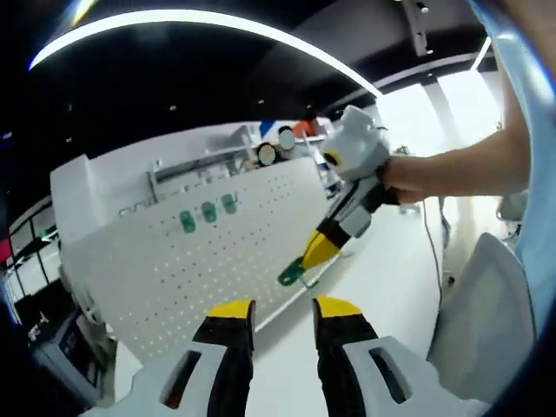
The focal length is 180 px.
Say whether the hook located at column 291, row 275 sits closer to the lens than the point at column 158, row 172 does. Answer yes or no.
Yes.
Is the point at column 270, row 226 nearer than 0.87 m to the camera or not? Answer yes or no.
Yes.
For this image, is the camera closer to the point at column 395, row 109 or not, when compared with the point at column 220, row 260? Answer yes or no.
No.
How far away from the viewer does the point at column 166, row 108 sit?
1.867 m.
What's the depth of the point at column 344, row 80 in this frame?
3.223 m.
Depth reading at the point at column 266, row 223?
0.462 m.
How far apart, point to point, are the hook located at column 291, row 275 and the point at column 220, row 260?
0.216 m.
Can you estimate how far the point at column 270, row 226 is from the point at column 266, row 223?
0.014 m.
